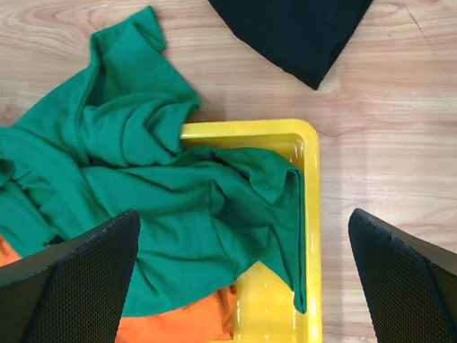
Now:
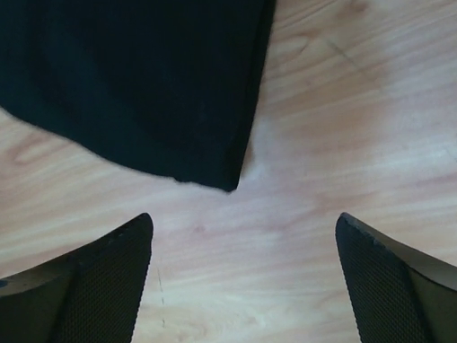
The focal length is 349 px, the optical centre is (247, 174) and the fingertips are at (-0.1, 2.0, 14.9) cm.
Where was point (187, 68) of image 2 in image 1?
out of view
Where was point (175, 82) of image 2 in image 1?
out of view
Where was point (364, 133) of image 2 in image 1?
[415, 78]
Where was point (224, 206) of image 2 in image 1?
[297, 108]
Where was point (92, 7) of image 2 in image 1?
out of view
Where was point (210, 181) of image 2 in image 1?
[307, 75]
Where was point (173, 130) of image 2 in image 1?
[306, 20]
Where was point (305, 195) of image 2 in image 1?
[361, 113]
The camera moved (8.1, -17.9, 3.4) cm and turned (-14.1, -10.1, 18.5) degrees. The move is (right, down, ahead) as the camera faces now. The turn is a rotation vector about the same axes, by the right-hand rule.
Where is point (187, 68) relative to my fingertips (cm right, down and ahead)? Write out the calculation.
Match in image 1: out of view, so can't triangulate
Depth by eye ≈ 18.8 cm
Right of the camera = (x - centre x) * depth / focal length = (187 - 247) * 18.8 / 349 = -3.2 cm
Down from the camera = (y - centre y) * depth / focal length = (68 - 174) * 18.8 / 349 = -5.7 cm
From the fingertips = (right, down, depth) - fingertips = (-3.2, -5.7, 18.8) - (-0.1, 2.0, 14.9) = (-3.1, -7.7, 3.9) cm
Between the fingers? no
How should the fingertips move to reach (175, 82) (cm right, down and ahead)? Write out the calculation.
Match in image 1: out of view, so can't triangulate
Depth by eye ≈ 19.0 cm
Right of the camera = (x - centre x) * depth / focal length = (175 - 247) * 19.0 / 349 = -3.9 cm
Down from the camera = (y - centre y) * depth / focal length = (82 - 174) * 19.0 / 349 = -5.0 cm
From the fingertips = (right, down, depth) - fingertips = (-3.9, -5.0, 19.0) - (-0.1, 2.0, 14.9) = (-3.8, -7.0, 4.1) cm
Between the fingers? no
